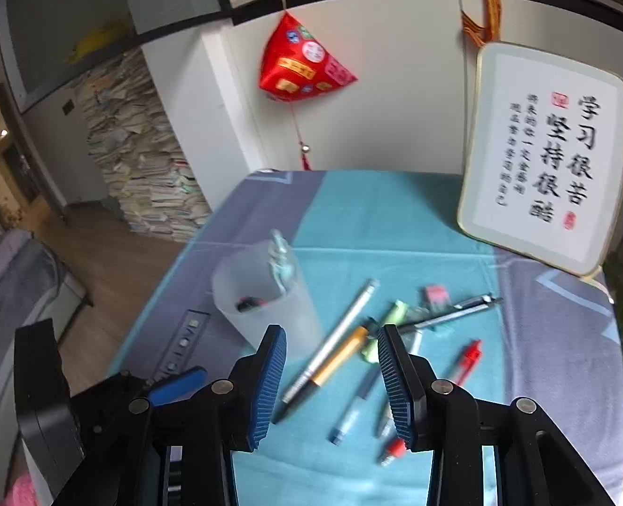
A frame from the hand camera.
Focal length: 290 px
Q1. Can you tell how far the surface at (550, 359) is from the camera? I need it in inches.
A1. 7.3 inches.

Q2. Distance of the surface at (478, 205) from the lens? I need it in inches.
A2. 11.4 inches.

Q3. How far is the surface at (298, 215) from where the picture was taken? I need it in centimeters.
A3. 41.7 centimeters.

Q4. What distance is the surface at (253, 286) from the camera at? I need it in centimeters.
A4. 25.5 centimeters.

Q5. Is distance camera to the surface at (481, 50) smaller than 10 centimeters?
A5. No.

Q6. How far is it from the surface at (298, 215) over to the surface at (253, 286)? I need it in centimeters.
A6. 18.5 centimeters.

